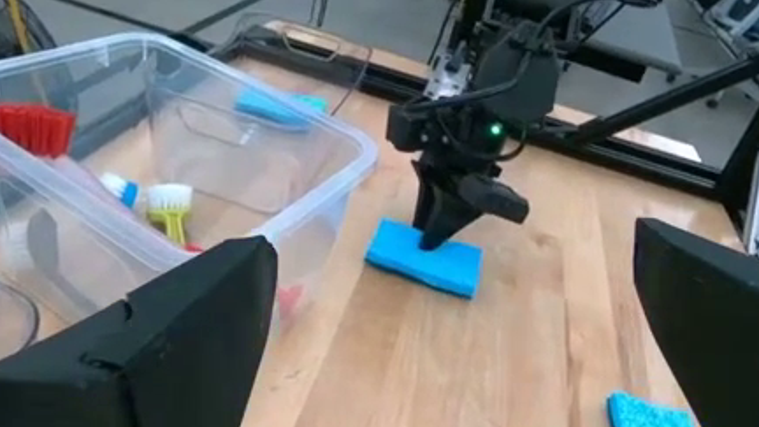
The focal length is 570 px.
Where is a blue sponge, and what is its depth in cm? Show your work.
Pixel: (445, 267)
Opposite edges: (372, 241), (479, 275)
Size in pixels = √((479 - 372)² + (275 - 241)²) = 112 px
Actual size ≈ 10.2 cm
Depth = focal length × actual size / size in pixels = 570 × 10.2 / 112 = 51.9 cm
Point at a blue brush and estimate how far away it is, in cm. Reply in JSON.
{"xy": [257, 102], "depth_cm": 45.3}
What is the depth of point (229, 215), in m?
0.535
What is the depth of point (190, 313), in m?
0.073
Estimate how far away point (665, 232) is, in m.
0.096
